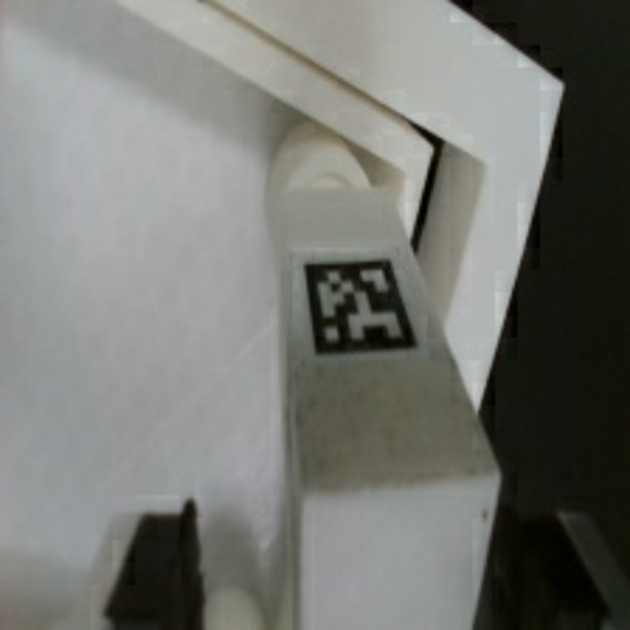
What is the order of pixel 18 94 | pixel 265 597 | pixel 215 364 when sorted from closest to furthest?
1. pixel 18 94
2. pixel 215 364
3. pixel 265 597

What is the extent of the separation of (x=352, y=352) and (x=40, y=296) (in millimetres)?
118

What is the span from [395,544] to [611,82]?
0.154 metres

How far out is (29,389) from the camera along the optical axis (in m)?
0.156

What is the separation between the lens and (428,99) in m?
0.128

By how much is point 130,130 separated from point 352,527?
11.0 centimetres

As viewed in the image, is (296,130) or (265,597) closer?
(296,130)

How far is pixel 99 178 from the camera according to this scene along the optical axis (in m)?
0.145

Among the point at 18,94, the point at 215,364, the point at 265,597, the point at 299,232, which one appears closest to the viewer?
the point at 299,232

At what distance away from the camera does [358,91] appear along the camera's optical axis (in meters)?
0.128

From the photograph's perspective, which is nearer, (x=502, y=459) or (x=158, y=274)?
(x=158, y=274)

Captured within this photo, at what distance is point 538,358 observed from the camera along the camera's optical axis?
0.192 meters

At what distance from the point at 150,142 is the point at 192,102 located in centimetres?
1.6

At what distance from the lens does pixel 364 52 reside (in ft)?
0.401

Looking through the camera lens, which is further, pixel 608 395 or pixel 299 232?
pixel 608 395

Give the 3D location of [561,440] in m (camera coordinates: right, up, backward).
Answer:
(0.111, -0.034, -0.204)

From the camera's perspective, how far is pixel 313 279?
101 mm

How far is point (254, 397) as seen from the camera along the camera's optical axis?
0.171 m

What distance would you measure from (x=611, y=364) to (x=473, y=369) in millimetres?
92

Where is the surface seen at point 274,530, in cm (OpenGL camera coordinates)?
(-1.9, -5.2, -18.7)

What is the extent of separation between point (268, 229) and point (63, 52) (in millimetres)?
70

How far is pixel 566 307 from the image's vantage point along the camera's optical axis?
0.620 feet

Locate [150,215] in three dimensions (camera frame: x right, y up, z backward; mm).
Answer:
(-57, 18, -150)
